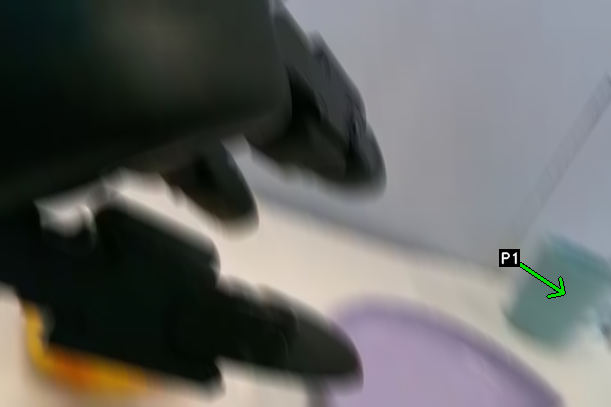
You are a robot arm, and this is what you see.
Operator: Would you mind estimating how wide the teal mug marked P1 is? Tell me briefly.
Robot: The teal mug marked P1: about 9.6 cm.
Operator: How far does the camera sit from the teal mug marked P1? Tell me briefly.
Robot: 42.0 cm from the camera.
